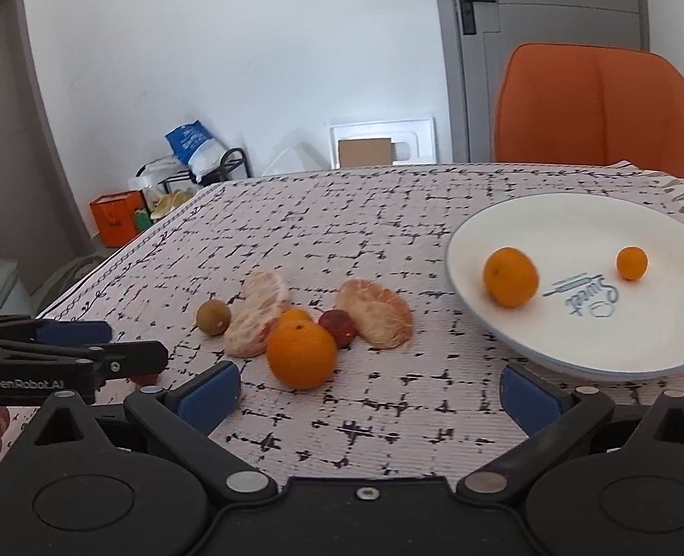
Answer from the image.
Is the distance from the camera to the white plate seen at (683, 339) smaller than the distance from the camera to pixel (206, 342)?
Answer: yes
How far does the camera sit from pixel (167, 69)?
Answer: 180.2 centimeters
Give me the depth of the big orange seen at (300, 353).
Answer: 22.0 centimeters
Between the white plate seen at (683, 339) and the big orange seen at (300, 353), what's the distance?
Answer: 22.6 centimeters
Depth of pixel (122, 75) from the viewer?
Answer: 188.3 centimeters
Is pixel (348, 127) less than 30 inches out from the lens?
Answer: no
